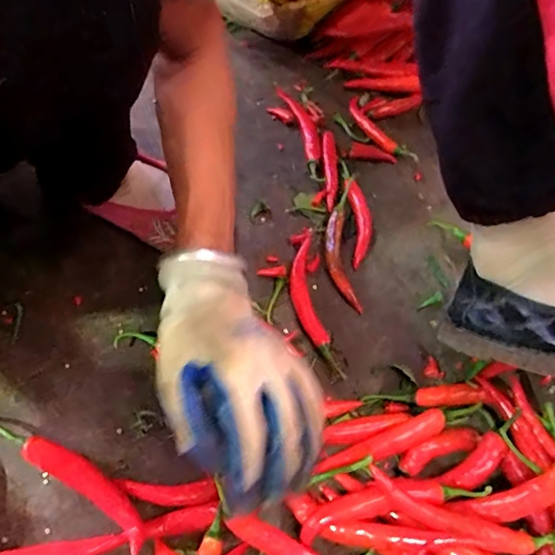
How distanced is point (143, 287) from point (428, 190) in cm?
33.7

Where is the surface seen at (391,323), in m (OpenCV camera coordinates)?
(0.112, 0.045, 0.473)

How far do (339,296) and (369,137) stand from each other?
0.758 ft

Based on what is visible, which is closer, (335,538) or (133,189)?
(335,538)

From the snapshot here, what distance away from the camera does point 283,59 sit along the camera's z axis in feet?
2.182

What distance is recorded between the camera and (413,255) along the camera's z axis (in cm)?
51.6

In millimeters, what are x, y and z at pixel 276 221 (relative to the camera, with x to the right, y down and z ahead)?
(-1, -61, 529)

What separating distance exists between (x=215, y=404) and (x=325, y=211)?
308mm

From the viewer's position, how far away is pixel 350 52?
2.136 ft

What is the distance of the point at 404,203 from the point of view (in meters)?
0.565

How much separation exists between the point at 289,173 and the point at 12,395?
366 mm

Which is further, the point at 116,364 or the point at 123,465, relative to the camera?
the point at 116,364

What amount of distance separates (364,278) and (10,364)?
0.350 meters

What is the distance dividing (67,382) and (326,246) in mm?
283

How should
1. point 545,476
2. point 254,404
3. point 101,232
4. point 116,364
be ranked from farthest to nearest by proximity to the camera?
point 101,232
point 116,364
point 545,476
point 254,404

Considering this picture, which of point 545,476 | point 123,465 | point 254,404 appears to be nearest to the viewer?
point 254,404

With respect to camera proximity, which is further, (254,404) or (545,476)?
(545,476)

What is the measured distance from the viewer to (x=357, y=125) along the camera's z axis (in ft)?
1.996

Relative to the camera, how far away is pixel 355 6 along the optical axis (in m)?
0.660

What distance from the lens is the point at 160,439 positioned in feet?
1.357

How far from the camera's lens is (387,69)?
64.7cm

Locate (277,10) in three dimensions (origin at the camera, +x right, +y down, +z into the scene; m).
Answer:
(0.000, -0.339, 0.604)

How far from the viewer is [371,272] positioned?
1.656ft
